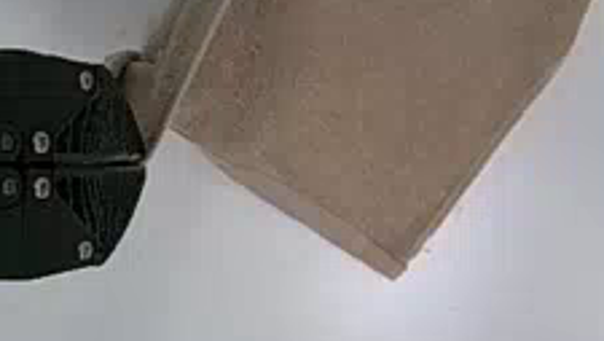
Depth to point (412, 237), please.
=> 0.391 meters
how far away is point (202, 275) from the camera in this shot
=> 0.356 meters
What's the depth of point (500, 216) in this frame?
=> 0.418 meters
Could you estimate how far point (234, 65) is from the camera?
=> 0.307 meters
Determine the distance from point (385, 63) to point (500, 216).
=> 0.160 meters
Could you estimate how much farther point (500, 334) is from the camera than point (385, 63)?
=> 0.130 meters
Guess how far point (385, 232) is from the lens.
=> 0.383 meters
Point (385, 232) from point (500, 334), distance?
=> 0.162 meters
